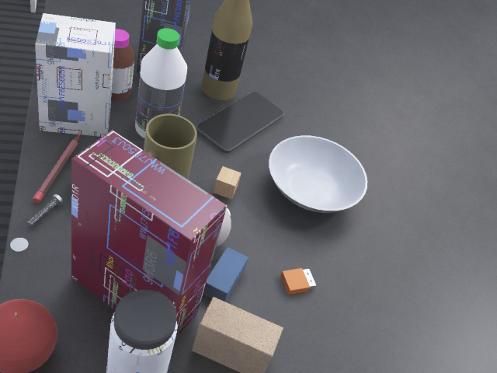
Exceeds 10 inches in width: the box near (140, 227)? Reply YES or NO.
NO
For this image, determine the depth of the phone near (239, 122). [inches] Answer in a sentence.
From where the picture was taken, the phone near (239, 122) is about 40.3 inches away.
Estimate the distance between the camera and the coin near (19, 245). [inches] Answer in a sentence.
Looking through the camera, the coin near (19, 245) is about 31.3 inches away.
